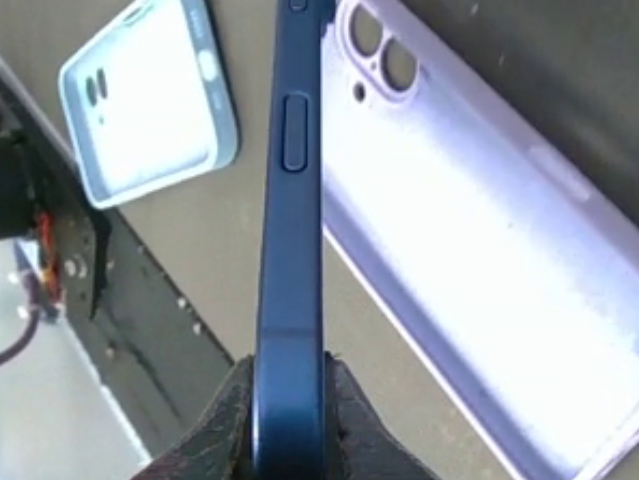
- Hey, which is nearer the camera, point (50, 171) or point (622, 44)?
- point (622, 44)
- Hey, which is nearer the camera, point (52, 377) or point (287, 326)?
- point (287, 326)
- Hey, which is nearer the camera, point (487, 138) or point (181, 429)?
- point (487, 138)
- Give me the depth of point (201, 123). Answer in cm.
- 34.3 centimeters
- How far from point (287, 326) is point (201, 123)? Answer in cm.
- 25.5 centimeters
- Could you tell me how far apart point (52, 377) and point (181, 429) really are? Answer in cm.
- 20.6 centimeters
- Estimate the distance that separates point (50, 171) and point (622, 44). Answer in cm.
- 37.5 centimeters
